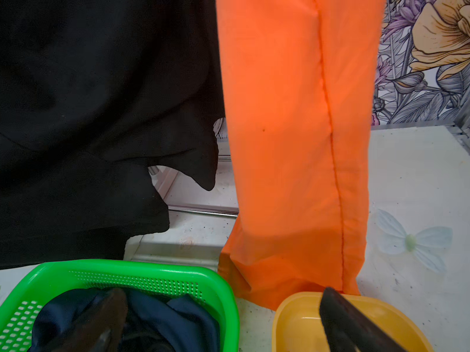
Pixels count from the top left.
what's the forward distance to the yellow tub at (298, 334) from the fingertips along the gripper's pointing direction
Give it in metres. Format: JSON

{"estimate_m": 0.100}

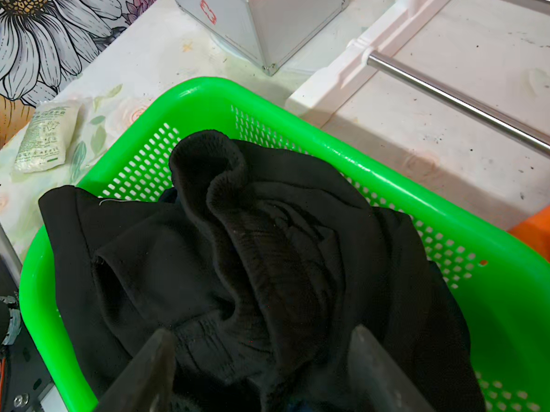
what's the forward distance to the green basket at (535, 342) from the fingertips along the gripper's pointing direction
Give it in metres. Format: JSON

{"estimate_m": 0.060}

